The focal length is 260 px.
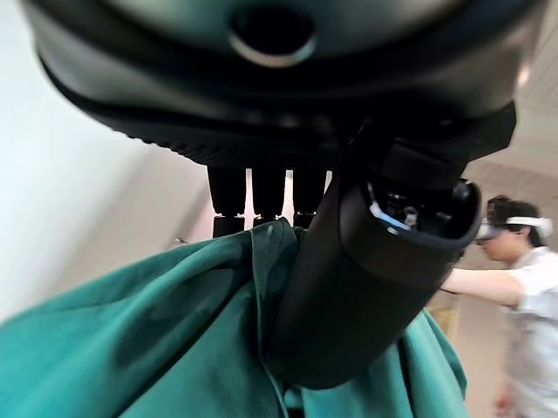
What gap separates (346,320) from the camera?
0.062 m

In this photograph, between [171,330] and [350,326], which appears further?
[171,330]

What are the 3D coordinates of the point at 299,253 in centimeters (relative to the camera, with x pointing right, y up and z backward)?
(0.2, -0.9, -7.1)

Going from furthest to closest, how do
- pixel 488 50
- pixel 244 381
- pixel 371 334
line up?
pixel 244 381 > pixel 371 334 > pixel 488 50

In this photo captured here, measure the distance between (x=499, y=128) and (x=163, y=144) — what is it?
7.9cm

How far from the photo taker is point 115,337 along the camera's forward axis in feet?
0.267

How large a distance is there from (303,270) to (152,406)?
0.058 m

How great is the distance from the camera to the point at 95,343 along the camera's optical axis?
0.082m

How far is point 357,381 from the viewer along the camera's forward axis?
3.40 inches

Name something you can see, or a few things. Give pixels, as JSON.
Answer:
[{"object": "teal cloth", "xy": [131, 348]}]

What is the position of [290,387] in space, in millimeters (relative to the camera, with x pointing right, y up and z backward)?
(0, -53, -84)

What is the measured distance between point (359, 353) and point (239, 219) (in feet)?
0.285

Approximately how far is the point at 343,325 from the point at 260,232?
0.044m

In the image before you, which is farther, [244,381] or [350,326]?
[244,381]

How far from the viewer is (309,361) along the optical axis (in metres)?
0.076

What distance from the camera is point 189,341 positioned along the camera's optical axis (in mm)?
86

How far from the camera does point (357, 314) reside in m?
0.060

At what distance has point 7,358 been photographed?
0.265ft
